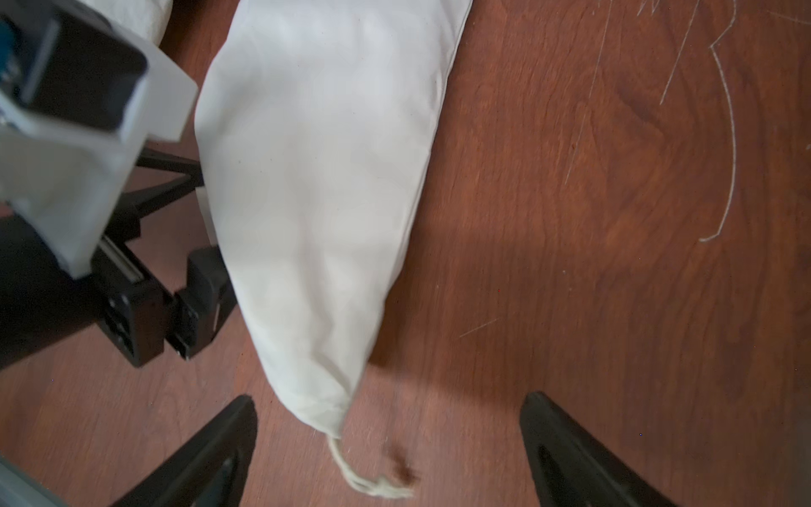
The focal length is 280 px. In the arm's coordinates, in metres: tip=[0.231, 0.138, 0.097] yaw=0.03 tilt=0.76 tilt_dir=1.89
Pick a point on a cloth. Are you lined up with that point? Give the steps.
Cloth: at (322, 96)
Going straight down, the gripper lands at: (431, 374)
Error right in the picture ≈ -0.055 m
Error up in the picture ≈ 0.157 m
Picture right, in the arm's axes = (cos(yaw), sin(yaw)) = (cos(0.03), sin(0.03)) = (1.000, 0.030)
Picture up, in the arm's axes = (-sin(yaw), cos(yaw)) = (-0.030, 1.000)
Move = error right × picture right + error up × picture up = -0.055 × (1.000, 0.030) + 0.157 × (-0.030, 1.000) = (-0.060, 0.155) m
Target = tip + move = (0.231, 0.138) + (-0.060, 0.155) = (0.171, 0.293) m
Distance to move = √((-0.060)² + 0.155²) = 0.166 m
Lined up (within 0.02 m)? 0.166 ≥ 0.02, so no
